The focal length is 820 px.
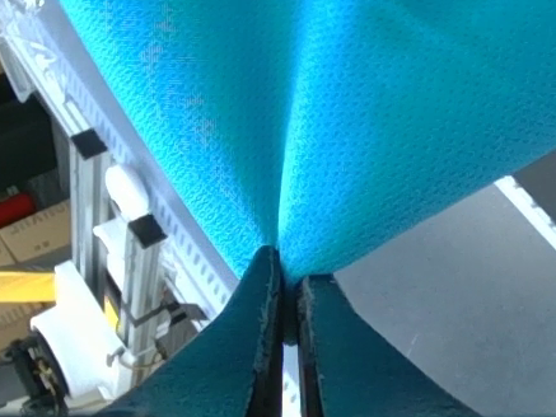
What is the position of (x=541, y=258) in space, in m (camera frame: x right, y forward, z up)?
(0.116, 0.359, -0.022)

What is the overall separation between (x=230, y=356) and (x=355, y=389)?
0.051 feet

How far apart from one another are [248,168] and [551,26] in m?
0.06

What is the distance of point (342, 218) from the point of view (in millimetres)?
129

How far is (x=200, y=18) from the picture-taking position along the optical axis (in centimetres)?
13.6

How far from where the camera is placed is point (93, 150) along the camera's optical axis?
0.83 meters

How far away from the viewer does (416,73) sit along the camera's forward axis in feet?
0.43

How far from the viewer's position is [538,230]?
1.156 feet

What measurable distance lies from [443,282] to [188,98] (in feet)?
1.04

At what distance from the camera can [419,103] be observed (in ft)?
0.43

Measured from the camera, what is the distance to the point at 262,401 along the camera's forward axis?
0.07 meters

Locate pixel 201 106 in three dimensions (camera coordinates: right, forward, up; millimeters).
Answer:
(-12, 136, 17)

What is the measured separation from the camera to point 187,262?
31.08 inches

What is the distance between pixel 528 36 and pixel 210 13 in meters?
0.05

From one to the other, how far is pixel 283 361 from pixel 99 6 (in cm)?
7.6

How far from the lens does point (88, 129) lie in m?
0.84

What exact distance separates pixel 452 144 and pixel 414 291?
0.33 m

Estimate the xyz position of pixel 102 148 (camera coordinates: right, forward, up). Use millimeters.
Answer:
(-174, 821, 62)
